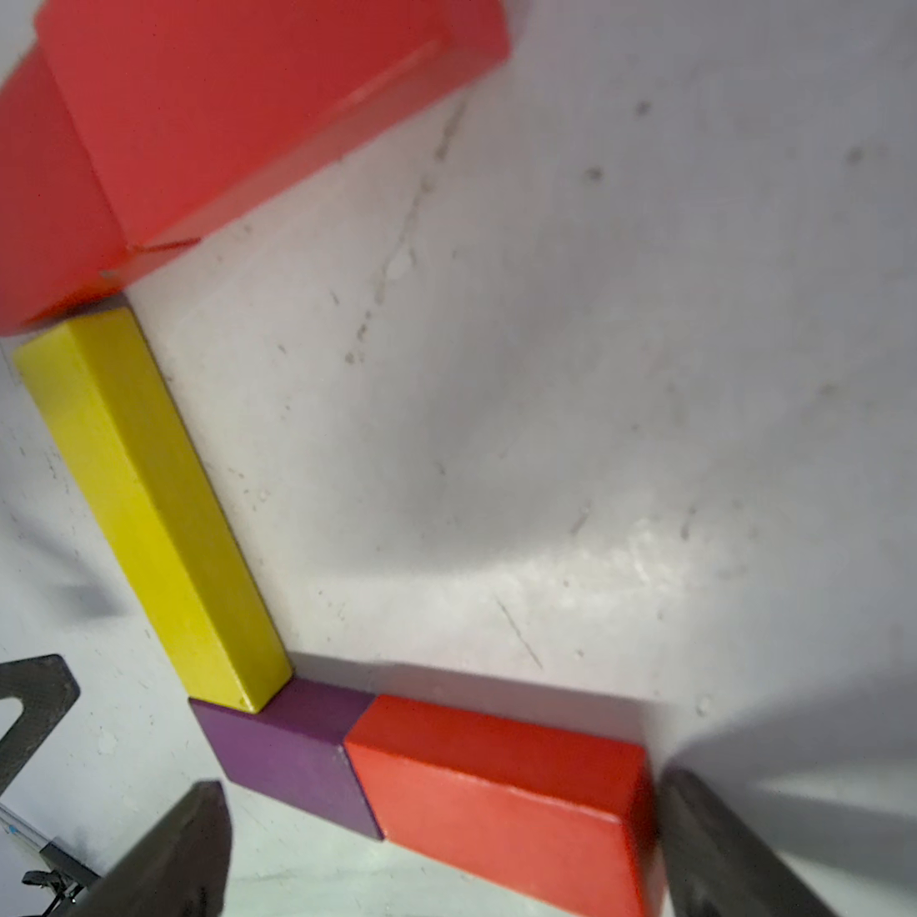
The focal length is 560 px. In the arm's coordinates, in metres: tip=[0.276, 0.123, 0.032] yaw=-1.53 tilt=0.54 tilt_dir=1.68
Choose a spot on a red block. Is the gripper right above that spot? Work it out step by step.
Red block: at (519, 800)
Going straight down, the gripper lands at: (474, 758)
Offset right in the image ~ 0.010 m
Offset up in the image ~ -0.001 m
Image right, in the arm's axes = (cos(yaw), sin(yaw)) = (cos(-1.53), sin(-1.53)) = (0.041, -0.999)
Image up, in the arm's axes = (-sin(yaw), cos(yaw)) = (0.999, 0.041)
Move = offset right * image right + offset up * image up = 0.010 * (0.041, -0.999) + (-0.001) * (0.999, 0.041) = (-0.001, -0.010) m
Goal = tip + move = (0.276, 0.123) + (-0.001, -0.010) = (0.275, 0.113) m
Distance to move = sqrt((-0.001)**2 + (-0.010)**2) = 0.010 m
Lined up (within 0.02 m)? 0.010 < 0.02, so yes
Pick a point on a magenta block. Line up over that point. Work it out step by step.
Magenta block: at (280, 748)
Going straight down, the gripper lands at: (474, 758)
Offset right in the image ~ -0.050 m
Offset up in the image ~ -0.026 m
Image right, in the arm's axes = (cos(yaw), sin(yaw)) = (cos(-1.53), sin(-1.53)) = (0.041, -0.999)
Image up, in the arm's axes = (-sin(yaw), cos(yaw)) = (0.999, 0.041)
Move = offset right * image right + offset up * image up = -0.050 * (0.041, -0.999) + (-0.026) * (0.999, 0.041) = (-0.028, 0.049) m
Goal = tip + move = (0.276, 0.123) + (-0.028, 0.049) = (0.248, 0.172) m
Distance to move = sqrt((-0.028)**2 + 0.049**2) = 0.056 m
Lined up before moving (within 0.02 m)? 0.056 >= 0.02, so no
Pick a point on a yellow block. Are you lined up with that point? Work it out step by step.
Yellow block: at (92, 377)
Going straight down, the gripper lands at: (474, 758)
Offset right in the image ~ -0.085 m
Offset up in the image ~ 0.055 m
Image right, in the arm's axes = (cos(yaw), sin(yaw)) = (cos(-1.53), sin(-1.53)) = (0.041, -0.999)
Image up, in the arm's axes = (-sin(yaw), cos(yaw)) = (0.999, 0.041)
Move = offset right * image right + offset up * image up = -0.085 * (0.041, -0.999) + 0.055 * (0.999, 0.041) = (0.051, 0.087) m
Goal = tip + move = (0.276, 0.123) + (0.051, 0.087) = (0.327, 0.210) m
Distance to move = sqrt(0.051**2 + 0.087**2) = 0.101 m
Lined up (within 0.02 m)? 0.101 >= 0.02, so no
